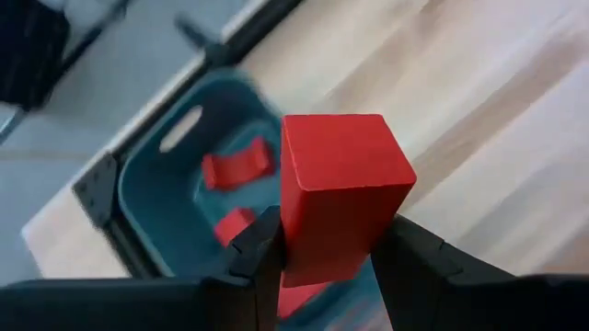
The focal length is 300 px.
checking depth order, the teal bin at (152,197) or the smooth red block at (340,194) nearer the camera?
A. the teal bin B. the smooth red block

B. the smooth red block

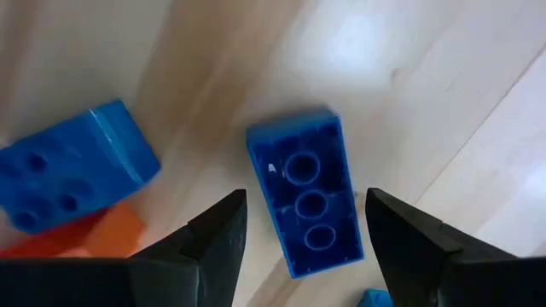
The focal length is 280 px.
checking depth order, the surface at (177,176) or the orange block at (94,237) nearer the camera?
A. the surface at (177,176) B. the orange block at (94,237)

B. the orange block at (94,237)

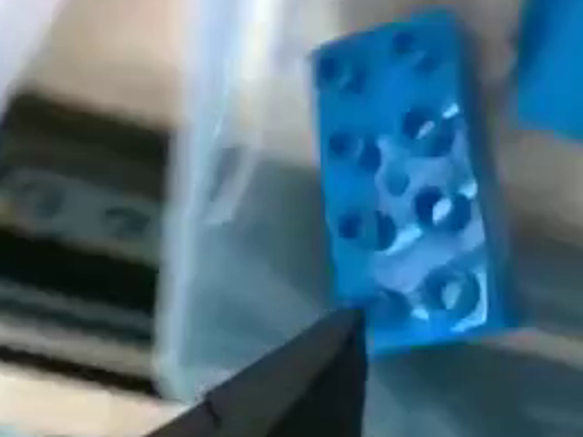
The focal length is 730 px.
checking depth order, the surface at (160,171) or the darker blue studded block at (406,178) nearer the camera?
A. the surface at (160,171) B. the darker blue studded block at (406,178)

B. the darker blue studded block at (406,178)

